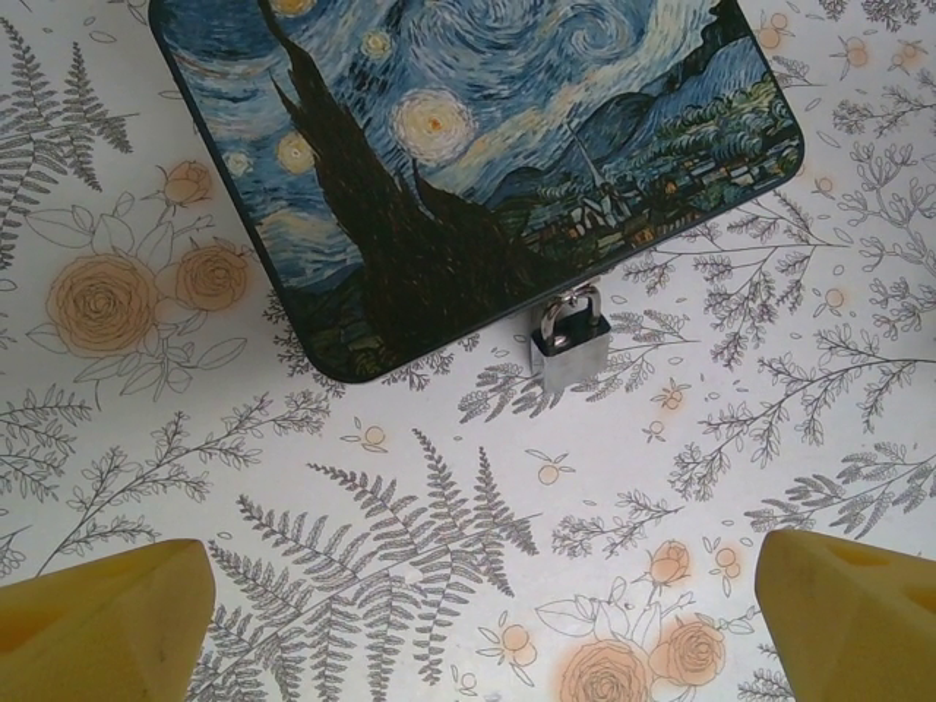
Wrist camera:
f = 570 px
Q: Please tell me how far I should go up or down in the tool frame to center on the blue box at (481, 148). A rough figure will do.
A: 5cm up
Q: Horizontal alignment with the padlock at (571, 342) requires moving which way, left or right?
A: Right
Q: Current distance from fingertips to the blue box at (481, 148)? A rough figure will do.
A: 12cm
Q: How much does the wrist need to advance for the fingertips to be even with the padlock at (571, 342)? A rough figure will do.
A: 13cm
